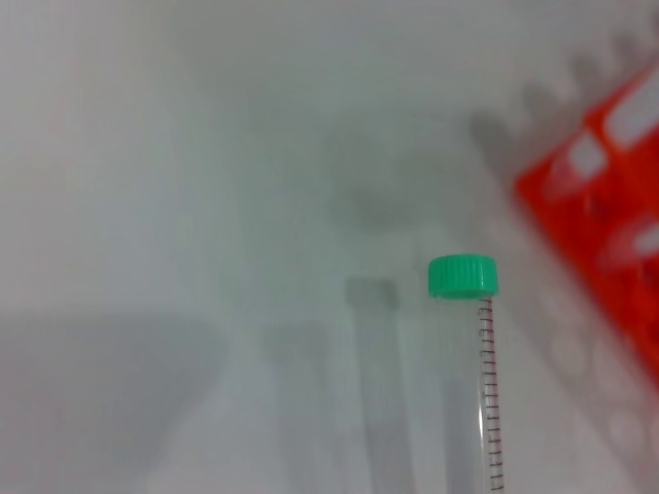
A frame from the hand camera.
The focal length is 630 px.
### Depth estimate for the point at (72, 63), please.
229 mm

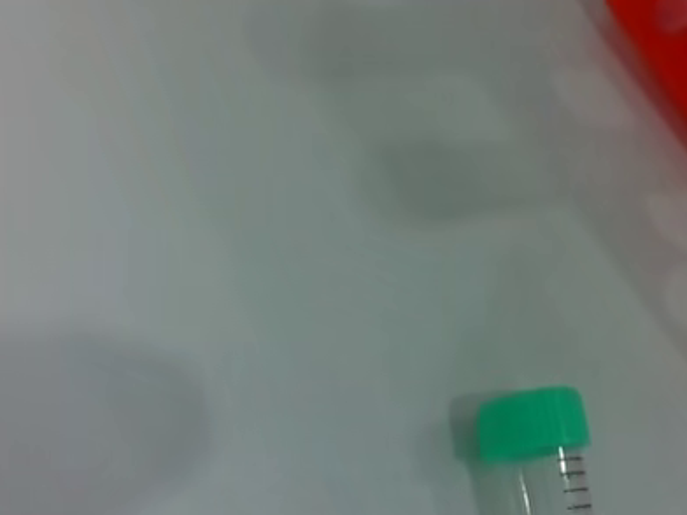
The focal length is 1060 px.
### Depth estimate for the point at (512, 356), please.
205 mm

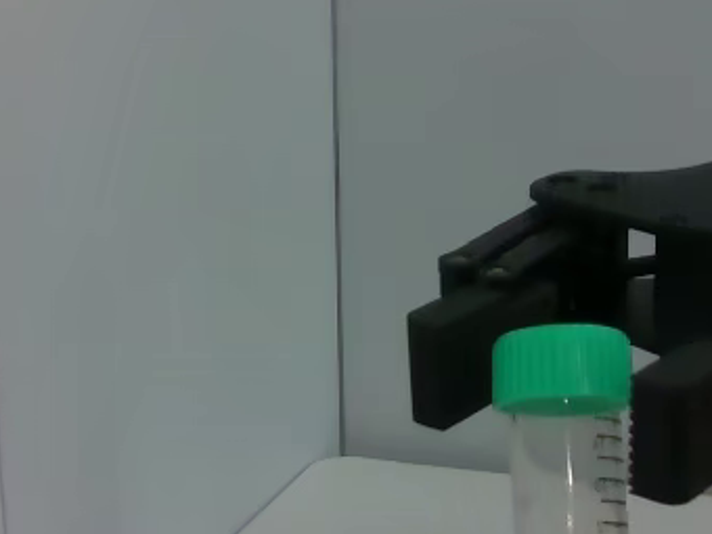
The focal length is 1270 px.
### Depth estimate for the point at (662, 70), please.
752 mm

